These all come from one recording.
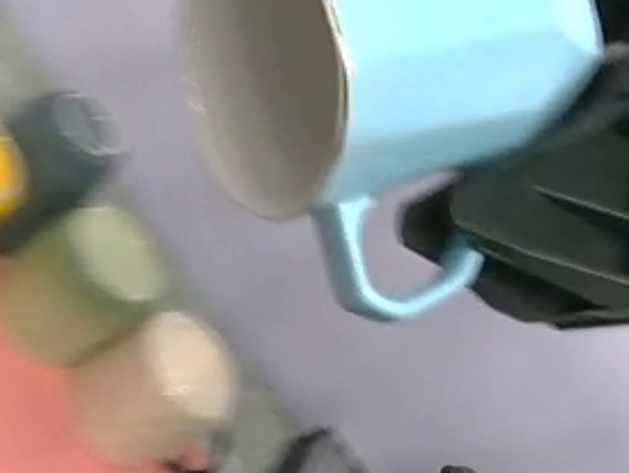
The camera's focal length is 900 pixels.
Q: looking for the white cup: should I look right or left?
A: Left
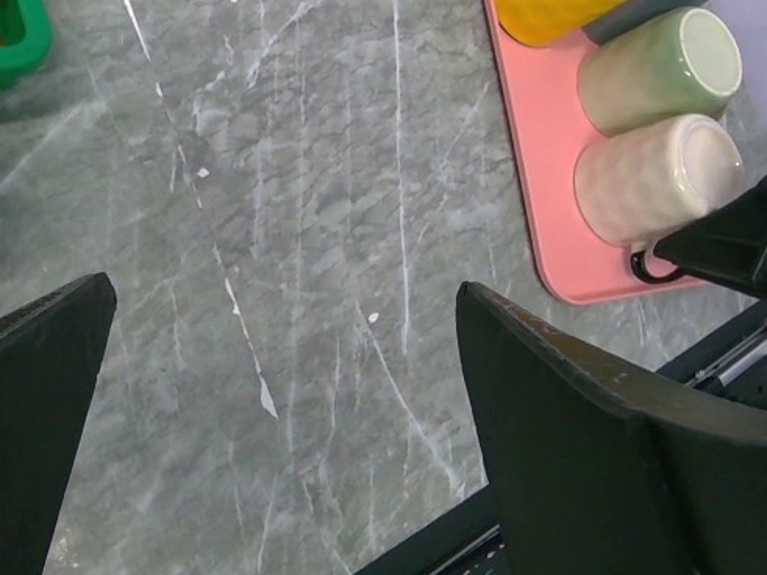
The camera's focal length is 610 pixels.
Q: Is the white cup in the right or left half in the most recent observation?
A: Right
